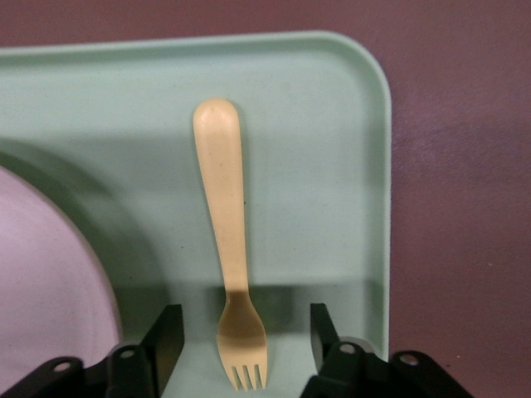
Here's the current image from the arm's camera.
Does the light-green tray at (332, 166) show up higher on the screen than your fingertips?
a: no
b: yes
b

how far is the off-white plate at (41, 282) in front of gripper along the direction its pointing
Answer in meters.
0.007 m

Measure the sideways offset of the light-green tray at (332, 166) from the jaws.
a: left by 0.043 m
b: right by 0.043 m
b

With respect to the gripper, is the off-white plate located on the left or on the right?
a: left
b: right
a

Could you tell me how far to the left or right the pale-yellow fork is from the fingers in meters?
left by 0.009 m

